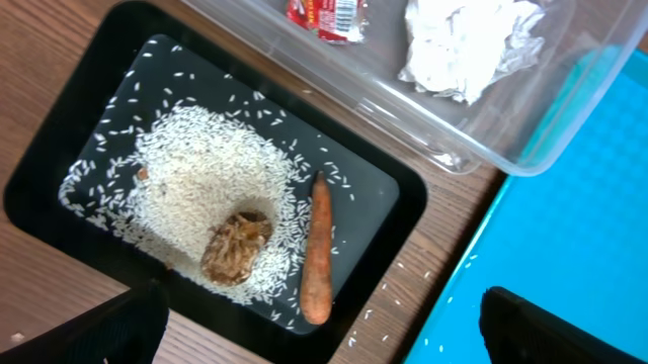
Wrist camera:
The left/right gap between the gripper fingers and the black tray at (136, 21) measures 146 mm to the left.
Distance from the claw tips to the red wrapper is estimated at 239 mm.
Measured in the wrist cam image, the black tray at (136, 21)'s vertical distance from the end effector's aim line is 74 mm up.
The black tray at (136, 21) lies ahead of the gripper tips, along the gripper axis, by 211 mm.
